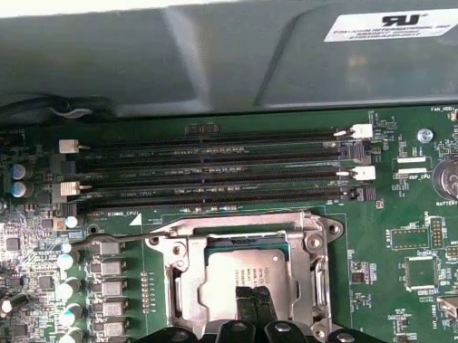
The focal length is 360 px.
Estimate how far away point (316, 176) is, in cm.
18.6
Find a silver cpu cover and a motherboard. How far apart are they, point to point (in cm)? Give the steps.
Silver cpu cover: pixel (285, 260), depth ≈ 18.1 cm
Motherboard: pixel (89, 237), depth ≈ 18.7 cm
Gap in the image plane ≈ 10.2 cm
Depth gap = 18.7 - 18.1 = 0.6 cm
Straight-line distance = √(gap in the image plane² + depth gap²) = √(10.2² + 0.6²) = 10.2 cm
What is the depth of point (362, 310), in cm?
18.7
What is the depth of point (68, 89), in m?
0.144
